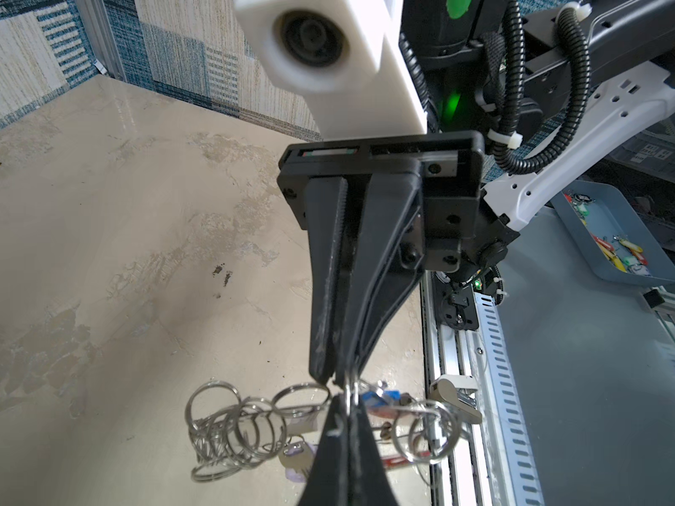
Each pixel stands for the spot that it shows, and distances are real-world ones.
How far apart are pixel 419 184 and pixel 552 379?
48.0cm

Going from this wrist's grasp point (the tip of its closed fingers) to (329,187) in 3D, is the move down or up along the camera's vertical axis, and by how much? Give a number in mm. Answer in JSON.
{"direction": "up", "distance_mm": 76}

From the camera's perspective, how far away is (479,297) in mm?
487

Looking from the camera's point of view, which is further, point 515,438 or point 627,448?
point 627,448

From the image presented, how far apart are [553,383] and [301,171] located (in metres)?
0.50

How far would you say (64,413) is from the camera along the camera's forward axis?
0.28m

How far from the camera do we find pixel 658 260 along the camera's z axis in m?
0.64

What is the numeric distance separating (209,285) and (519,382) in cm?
46.4

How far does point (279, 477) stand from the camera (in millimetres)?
293

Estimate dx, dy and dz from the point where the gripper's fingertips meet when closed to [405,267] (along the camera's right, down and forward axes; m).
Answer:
(0.032, -0.041, 0.046)

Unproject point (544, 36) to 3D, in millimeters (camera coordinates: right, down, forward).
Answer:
(153, -149, 200)

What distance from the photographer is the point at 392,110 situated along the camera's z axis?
120 millimetres

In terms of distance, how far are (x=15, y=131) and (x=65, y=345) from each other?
0.39 m

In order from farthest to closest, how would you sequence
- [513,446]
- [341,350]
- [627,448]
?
[627,448], [513,446], [341,350]

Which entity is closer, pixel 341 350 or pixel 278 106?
pixel 341 350

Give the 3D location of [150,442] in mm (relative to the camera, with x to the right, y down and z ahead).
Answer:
(-181, 172, 286)

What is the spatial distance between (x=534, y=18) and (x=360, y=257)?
24.7cm

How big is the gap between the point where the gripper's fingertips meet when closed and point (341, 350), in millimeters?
17

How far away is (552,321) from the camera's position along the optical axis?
0.50 metres

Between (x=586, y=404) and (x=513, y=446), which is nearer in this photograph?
(x=513, y=446)

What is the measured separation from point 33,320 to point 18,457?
12.8cm

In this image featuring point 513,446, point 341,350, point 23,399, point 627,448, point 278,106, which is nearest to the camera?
point 341,350

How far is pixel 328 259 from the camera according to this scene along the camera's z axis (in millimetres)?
117

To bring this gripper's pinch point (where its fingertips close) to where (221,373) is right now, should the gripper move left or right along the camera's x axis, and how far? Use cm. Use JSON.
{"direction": "left", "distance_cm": 13.5}

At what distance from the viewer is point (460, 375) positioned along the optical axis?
0.41m

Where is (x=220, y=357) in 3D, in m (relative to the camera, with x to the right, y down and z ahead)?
(-0.138, 0.115, 0.343)

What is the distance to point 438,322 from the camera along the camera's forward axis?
440mm
